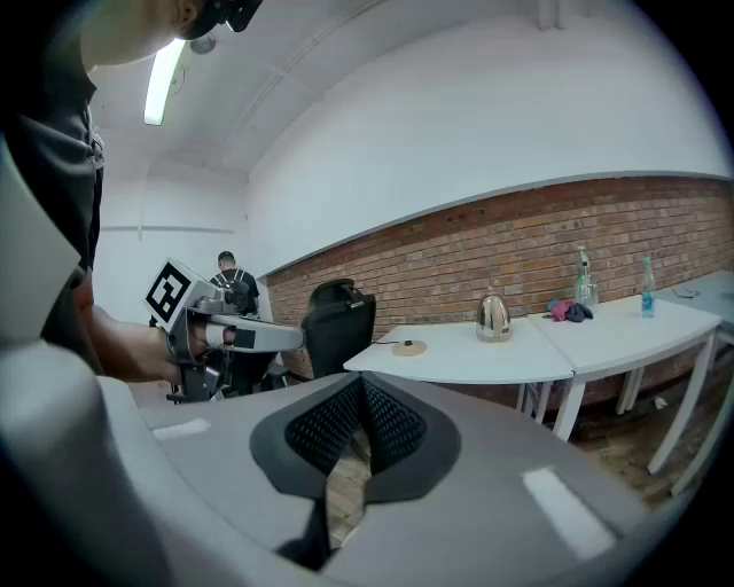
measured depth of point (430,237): 1.06m
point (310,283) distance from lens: 1.75m
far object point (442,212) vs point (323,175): point (323,175)
